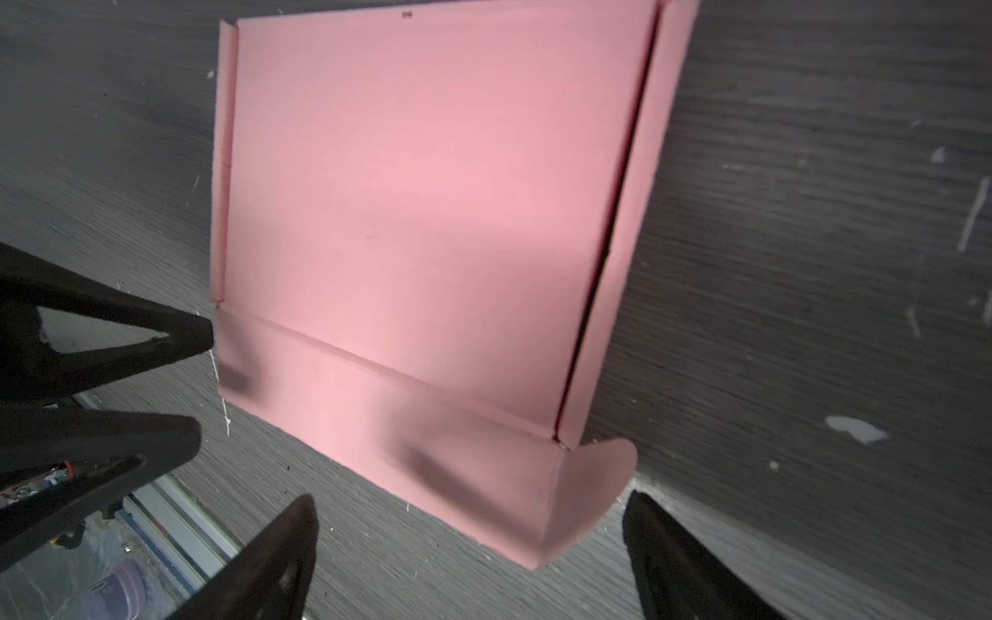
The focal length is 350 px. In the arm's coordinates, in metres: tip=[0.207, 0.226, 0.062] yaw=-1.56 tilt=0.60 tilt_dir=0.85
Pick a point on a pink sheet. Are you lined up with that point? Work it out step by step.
Pink sheet: at (425, 138)
Spot straight below the gripper: (478, 500)
Error right in the picture ≈ -0.016 m
Error up in the picture ≈ 0.096 m
Picture right, in the arm's axes = (cos(yaw), sin(yaw)) = (cos(-1.56), sin(-1.56)) = (0.011, -1.000)
Picture up, in the arm's axes = (-sin(yaw), cos(yaw)) = (1.000, 0.011)
Move = error right × picture right + error up × picture up = -0.016 × (0.011, -1.000) + 0.096 × (1.000, 0.011) = (0.096, 0.017) m
New position = tip + move = (0.207, 0.226) + (0.096, 0.017) = (0.303, 0.243) m
Distance to move = √(0.096² + 0.017²) = 0.097 m
Lined up (within 0.02 m)? 0.097 ≥ 0.02, so no
